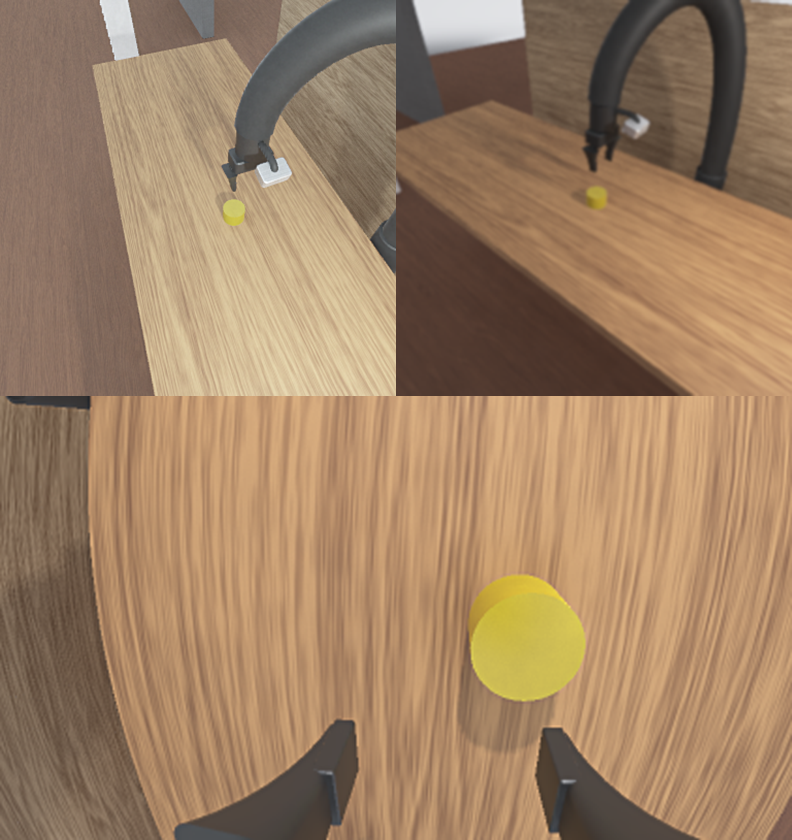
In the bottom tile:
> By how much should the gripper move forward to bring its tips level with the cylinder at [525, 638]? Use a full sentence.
The approach-axis offset between the TCP and the cylinder at [525, 638] is 0.059 m.
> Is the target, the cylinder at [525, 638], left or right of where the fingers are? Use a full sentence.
To center on the cylinder at [525, 638], the arm must translate right.
